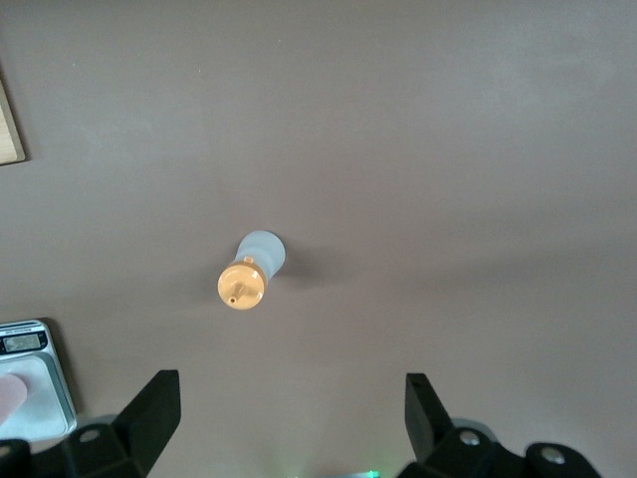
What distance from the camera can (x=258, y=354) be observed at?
2.045 ft

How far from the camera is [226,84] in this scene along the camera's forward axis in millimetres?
534

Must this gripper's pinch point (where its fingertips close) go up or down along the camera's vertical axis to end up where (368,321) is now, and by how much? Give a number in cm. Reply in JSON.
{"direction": "down", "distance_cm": 6.7}

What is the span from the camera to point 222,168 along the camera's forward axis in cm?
56.0

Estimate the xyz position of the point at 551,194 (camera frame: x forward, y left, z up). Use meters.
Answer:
(0.560, -0.338, 0.067)

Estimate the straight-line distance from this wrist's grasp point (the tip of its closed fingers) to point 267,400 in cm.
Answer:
52.8

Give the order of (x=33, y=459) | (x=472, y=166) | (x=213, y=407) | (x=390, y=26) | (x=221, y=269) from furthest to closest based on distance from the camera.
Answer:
(x=213, y=407), (x=221, y=269), (x=472, y=166), (x=390, y=26), (x=33, y=459)

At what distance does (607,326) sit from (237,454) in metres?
0.647

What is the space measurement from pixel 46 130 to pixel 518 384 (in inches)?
32.54

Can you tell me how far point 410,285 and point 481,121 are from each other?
0.257 metres

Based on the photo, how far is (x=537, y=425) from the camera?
25.32 inches

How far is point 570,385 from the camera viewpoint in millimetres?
626

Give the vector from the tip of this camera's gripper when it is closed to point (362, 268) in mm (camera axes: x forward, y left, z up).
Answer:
(425, -74, 17)

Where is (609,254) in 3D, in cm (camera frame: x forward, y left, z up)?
(57.8, -43.7, -2.1)

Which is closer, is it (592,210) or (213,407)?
(592,210)

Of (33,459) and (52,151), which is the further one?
(52,151)

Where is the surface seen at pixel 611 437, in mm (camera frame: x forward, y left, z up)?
(645, -490, -333)

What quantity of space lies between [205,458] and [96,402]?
210mm

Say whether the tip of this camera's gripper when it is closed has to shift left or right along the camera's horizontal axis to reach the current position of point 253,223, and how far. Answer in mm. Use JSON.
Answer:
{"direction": "left", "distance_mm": 90}

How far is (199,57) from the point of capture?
1.729ft

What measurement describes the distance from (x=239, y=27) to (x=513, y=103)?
39.1 centimetres

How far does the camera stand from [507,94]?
531 millimetres

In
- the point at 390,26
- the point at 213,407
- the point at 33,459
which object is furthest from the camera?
the point at 213,407

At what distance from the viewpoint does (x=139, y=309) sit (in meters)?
0.610

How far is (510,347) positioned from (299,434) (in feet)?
1.243

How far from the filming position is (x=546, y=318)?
60.1cm

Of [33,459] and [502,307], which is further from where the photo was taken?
[502,307]
